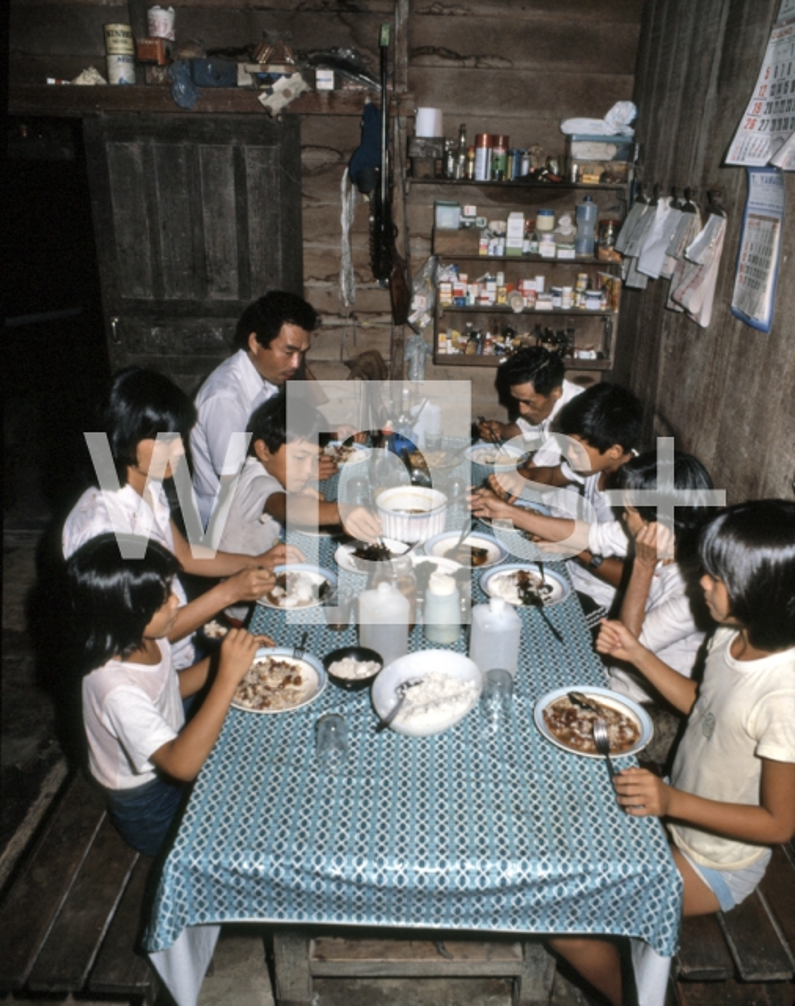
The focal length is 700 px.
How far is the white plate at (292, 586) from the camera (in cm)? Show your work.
Endpoints: (258, 602), (334, 575)
Real span ≈ 35.5 cm
Span in the image = sqrt((334 - 258)^2 + (602 - 575)^2) = 81 px
Distance from the camera = focal length * real span / span in the image = 700 * 35.5 / 81 = 306.8 cm
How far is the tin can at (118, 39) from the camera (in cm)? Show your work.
Endpoints: (118, 23), (118, 54)
Real span ≈ 22.8 cm
Span in the image = 54 - 23 = 31 px
Distance from the camera = focal length * real span / span in the image = 700 * 22.8 / 31 = 514.8 cm
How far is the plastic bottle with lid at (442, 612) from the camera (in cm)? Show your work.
Endpoints: (440, 571), (440, 644)
Real span ≈ 26.7 cm
Span in the image = 644 - 571 = 73 px
Distance from the camera = focal length * real span / span in the image = 700 * 26.7 / 73 = 256.0 cm
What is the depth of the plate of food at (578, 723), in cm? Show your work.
Endpoints: (534, 718), (654, 729)
Real span ≈ 38.4 cm
Span in the image = sqrt((654 - 534)^2 + (729 - 718)^2) = 121 px
Distance from the camera = focal length * real span / span in the image = 700 * 38.4 / 121 = 222.1 cm
